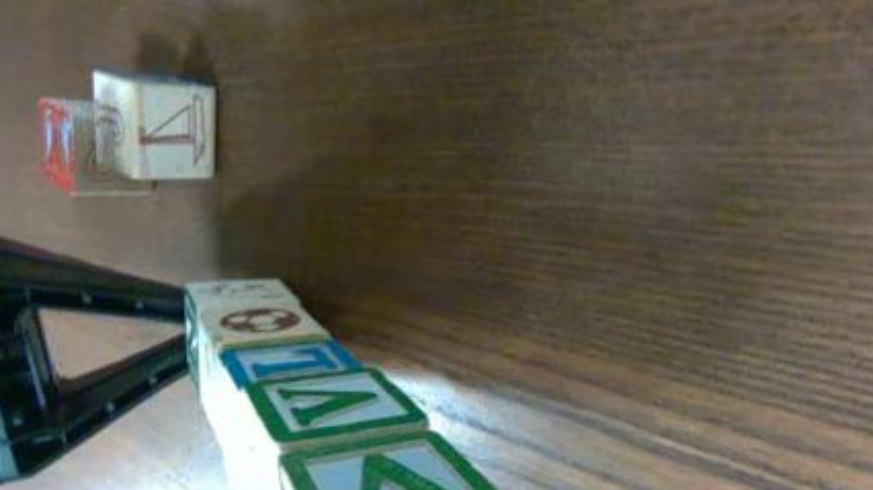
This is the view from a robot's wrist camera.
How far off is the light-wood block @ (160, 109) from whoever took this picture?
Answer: I'd estimate 21.2 cm.
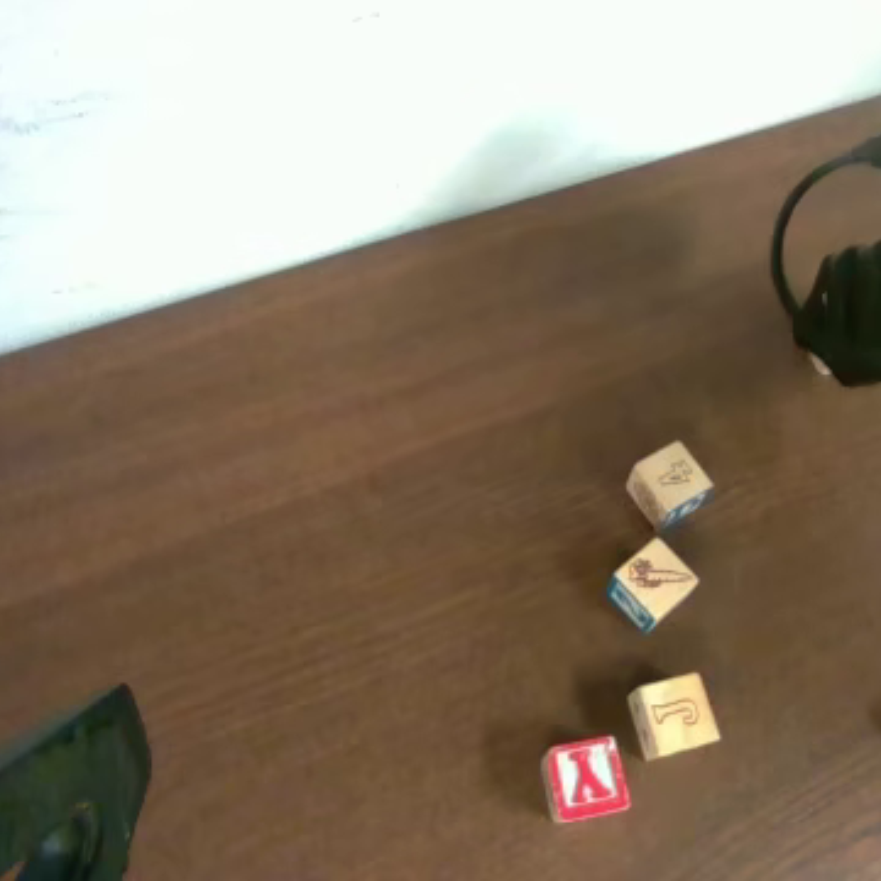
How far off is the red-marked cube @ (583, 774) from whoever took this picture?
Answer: I'd estimate 34.0 cm.
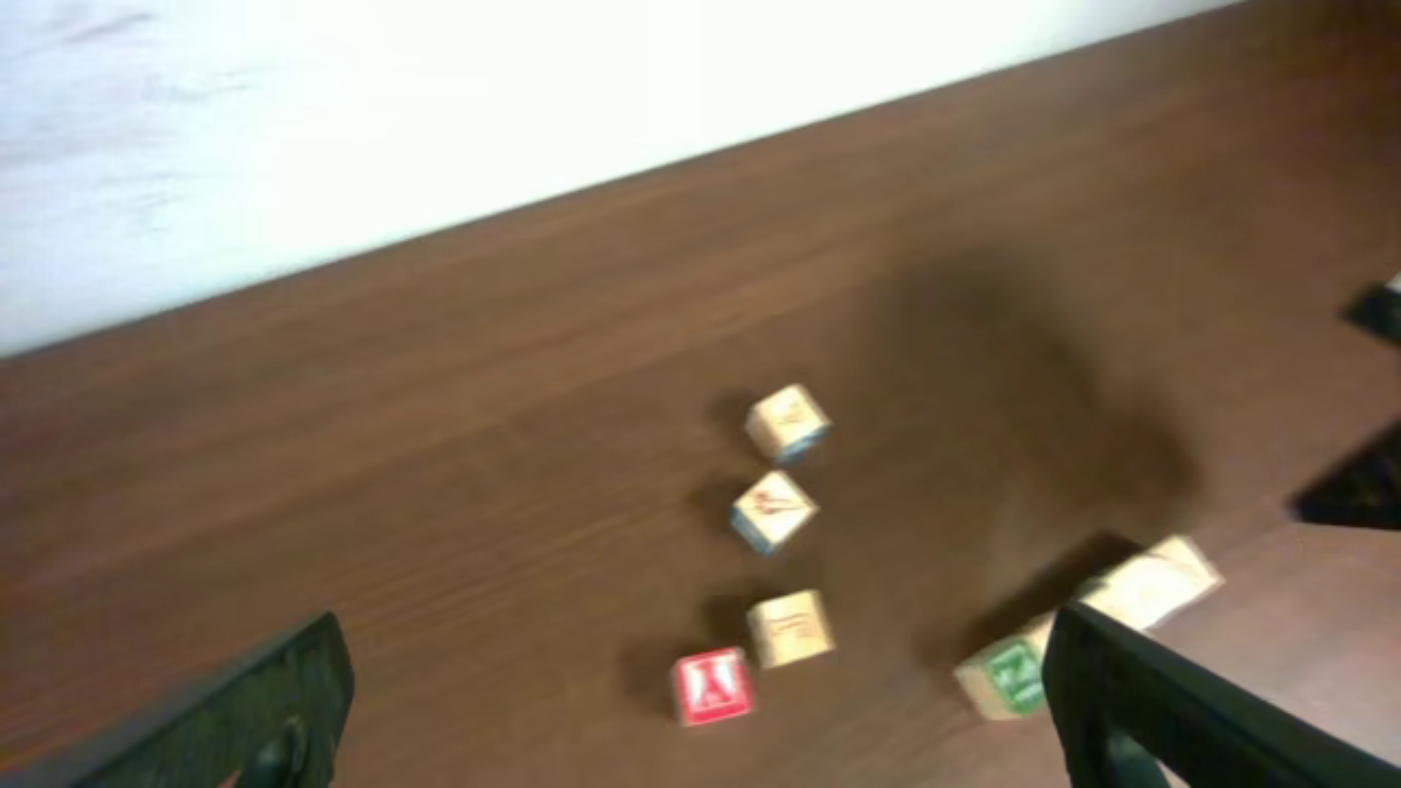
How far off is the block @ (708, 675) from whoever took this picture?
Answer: I'd estimate 34.2 cm.
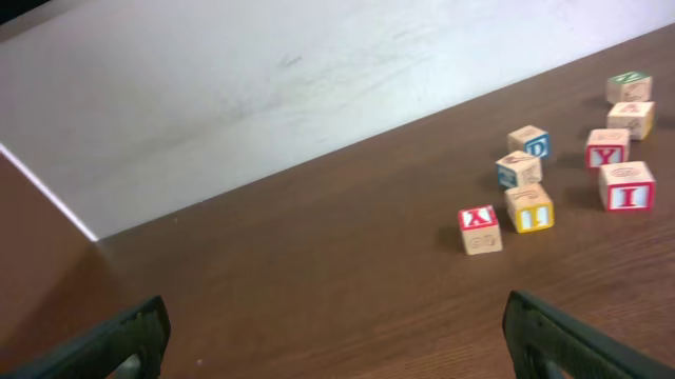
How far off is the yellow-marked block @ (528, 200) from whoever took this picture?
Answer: I'd estimate 30.3 cm.
